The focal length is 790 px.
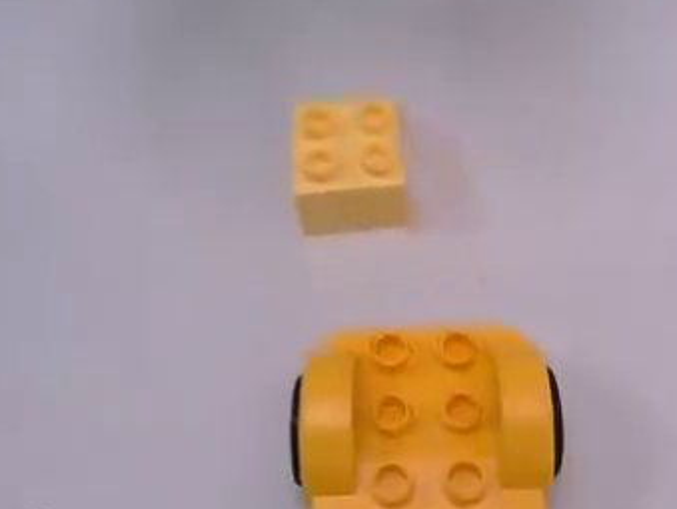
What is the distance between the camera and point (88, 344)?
0.739 feet

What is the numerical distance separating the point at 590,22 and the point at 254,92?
0.125 metres

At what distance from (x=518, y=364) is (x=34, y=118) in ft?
0.621

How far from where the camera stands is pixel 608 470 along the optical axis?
188 millimetres

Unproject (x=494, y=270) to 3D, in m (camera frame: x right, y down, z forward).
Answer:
(0.046, 0.005, 0.226)

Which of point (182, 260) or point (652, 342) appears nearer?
point (652, 342)

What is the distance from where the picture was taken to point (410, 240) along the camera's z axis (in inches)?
9.24

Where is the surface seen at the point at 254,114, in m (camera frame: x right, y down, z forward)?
(-0.027, -0.047, 0.270)

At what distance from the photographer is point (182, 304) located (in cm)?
23.0

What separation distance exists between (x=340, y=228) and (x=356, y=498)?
0.090 meters

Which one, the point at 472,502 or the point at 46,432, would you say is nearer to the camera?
the point at 472,502

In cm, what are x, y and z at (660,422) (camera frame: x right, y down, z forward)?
(8.3, 4.4, 19.4)

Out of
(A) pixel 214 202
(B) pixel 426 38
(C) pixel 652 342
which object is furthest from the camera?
(B) pixel 426 38

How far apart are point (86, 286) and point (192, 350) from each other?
0.131 feet

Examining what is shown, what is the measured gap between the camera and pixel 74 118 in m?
0.276

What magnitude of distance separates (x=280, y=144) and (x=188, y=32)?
6.8 cm

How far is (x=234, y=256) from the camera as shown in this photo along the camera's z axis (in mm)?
238

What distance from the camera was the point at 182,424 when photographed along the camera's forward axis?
8.21 inches

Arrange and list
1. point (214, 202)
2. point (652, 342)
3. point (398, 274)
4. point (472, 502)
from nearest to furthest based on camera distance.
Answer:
1. point (472, 502)
2. point (652, 342)
3. point (398, 274)
4. point (214, 202)

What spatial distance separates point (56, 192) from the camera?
258 millimetres

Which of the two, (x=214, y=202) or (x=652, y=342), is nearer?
(x=652, y=342)

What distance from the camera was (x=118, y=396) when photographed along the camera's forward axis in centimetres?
21.5

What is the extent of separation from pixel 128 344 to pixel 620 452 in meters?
0.135
